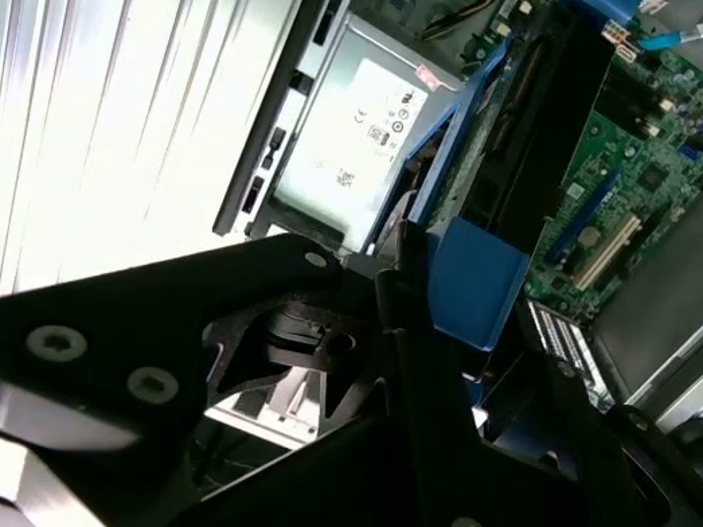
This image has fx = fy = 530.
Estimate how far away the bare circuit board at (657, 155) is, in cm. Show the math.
Actual size: about 24.6 cm
Endpoints: (589, 320), (694, 67)
Size in pixels = sqrt((694 - 589)^2 + (320 - 67)^2) = 274 px
Distance from the camera = focal length * actual size / size in pixels = 530 * 24.6 / 274 = 47.6 cm
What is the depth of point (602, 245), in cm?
50.9
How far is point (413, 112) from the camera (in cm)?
31.8
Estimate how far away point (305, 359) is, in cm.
10.9
